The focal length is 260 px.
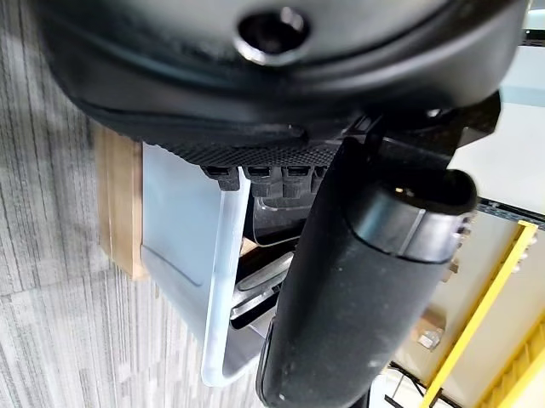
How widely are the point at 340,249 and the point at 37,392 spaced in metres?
0.934

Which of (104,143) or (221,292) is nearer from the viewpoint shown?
(221,292)

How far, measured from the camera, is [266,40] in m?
0.046

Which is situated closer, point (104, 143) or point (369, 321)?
point (369, 321)

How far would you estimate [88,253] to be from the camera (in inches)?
23.59

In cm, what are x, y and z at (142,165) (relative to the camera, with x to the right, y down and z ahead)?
(-26.5, -9.5, 48.3)

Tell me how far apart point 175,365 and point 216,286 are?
86.8cm

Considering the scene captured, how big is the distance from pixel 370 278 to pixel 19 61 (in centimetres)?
61.9

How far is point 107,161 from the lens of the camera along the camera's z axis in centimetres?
53.9

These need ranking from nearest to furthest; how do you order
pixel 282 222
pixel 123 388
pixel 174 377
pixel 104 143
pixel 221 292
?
pixel 221 292 → pixel 282 222 → pixel 104 143 → pixel 123 388 → pixel 174 377

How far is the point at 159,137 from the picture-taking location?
2.42 inches

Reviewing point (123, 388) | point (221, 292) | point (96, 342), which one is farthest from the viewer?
point (123, 388)

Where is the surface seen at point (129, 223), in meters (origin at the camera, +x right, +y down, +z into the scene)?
(-0.315, 0.016, 0.524)

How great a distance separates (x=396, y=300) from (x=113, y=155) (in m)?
0.610

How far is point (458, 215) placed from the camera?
53 mm

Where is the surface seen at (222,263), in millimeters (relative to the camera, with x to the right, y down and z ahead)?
(-75, 58, 313)

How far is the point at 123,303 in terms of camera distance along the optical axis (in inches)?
28.18

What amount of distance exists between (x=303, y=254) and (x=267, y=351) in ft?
0.147

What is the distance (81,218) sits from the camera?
55.8cm

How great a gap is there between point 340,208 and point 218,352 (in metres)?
0.371

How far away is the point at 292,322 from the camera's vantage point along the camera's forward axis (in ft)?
0.247

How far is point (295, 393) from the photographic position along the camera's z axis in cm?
8.4

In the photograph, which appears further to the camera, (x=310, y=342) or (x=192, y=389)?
(x=192, y=389)
